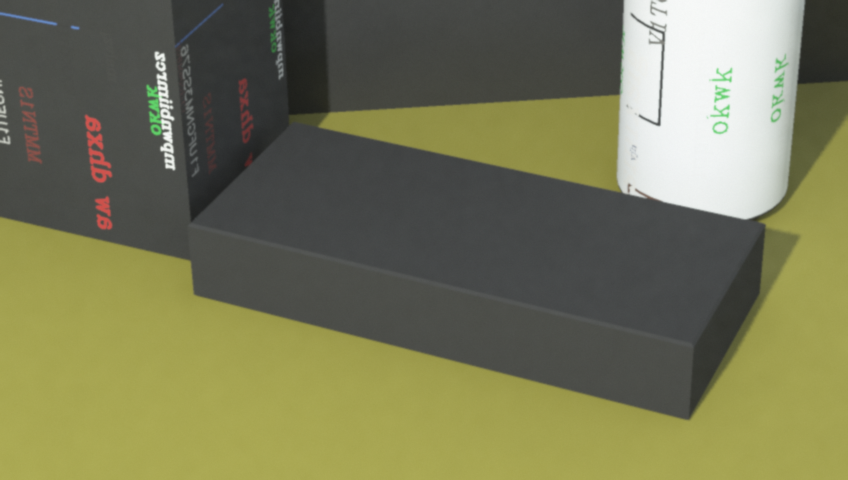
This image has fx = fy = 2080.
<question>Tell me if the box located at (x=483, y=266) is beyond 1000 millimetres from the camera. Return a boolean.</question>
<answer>False</answer>
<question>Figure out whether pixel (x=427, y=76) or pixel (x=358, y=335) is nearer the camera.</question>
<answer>Pixel (x=358, y=335)</answer>
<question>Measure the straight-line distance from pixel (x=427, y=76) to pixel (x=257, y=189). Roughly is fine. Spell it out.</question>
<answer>One hundred eight millimetres</answer>
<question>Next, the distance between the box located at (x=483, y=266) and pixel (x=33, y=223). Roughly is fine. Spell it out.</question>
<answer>One hundred fifty-four millimetres</answer>
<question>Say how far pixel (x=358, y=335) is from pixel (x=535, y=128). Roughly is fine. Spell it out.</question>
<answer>One hundred thirty-two millimetres</answer>
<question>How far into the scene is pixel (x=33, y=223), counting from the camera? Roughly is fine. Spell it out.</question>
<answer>Six hundred forty-five millimetres</answer>
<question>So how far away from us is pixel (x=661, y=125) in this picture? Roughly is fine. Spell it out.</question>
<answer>Six hundred twenty millimetres</answer>
